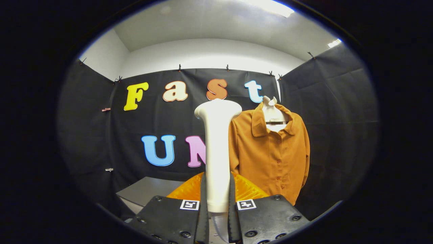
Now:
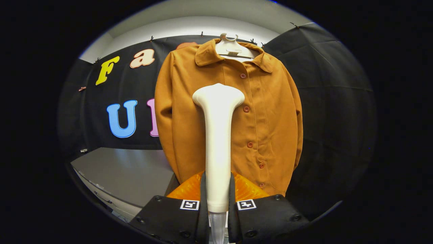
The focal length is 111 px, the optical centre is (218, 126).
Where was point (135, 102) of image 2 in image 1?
[173, 137]
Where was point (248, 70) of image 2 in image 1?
[282, 137]
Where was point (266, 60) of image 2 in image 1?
[293, 125]
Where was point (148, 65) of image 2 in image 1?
[183, 101]
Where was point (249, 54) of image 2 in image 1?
[282, 118]
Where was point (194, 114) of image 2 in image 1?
[253, 168]
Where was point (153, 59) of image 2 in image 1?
[186, 95]
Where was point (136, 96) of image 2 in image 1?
[173, 131]
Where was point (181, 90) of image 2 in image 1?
[246, 154]
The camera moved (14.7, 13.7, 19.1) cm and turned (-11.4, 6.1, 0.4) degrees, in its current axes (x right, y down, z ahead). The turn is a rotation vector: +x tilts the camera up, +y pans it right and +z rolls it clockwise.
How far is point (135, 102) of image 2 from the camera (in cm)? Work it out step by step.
In image 1: (173, 137)
Lens distortion: too large to triangulate
Depth by eye ≈ 63.0 cm
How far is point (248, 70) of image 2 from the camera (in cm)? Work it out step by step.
In image 1: (282, 137)
Lens distortion: too large to triangulate
Depth by eye ≈ 25.8 cm
